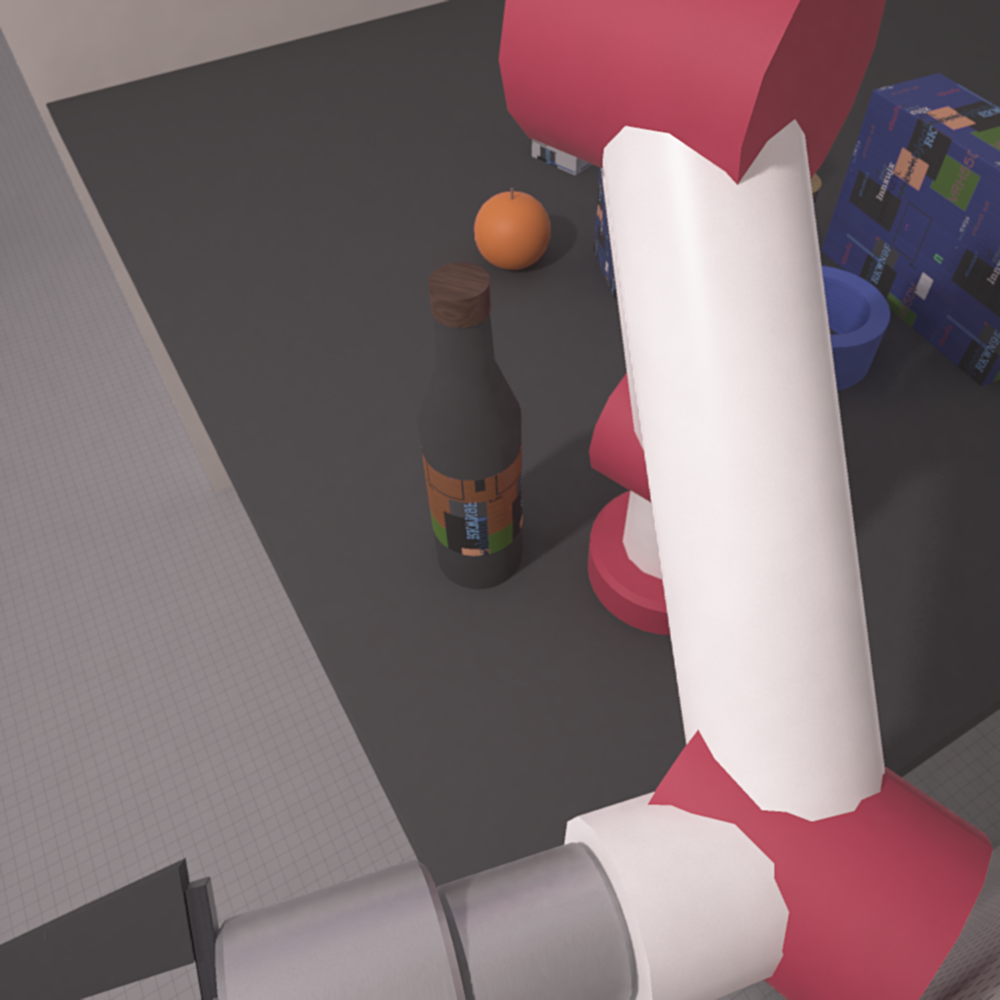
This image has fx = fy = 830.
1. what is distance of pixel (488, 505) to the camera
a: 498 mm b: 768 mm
a
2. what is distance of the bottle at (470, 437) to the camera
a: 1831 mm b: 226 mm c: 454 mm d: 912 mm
c
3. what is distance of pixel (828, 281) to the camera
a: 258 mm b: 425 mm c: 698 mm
c
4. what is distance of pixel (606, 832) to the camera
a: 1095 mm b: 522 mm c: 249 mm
c
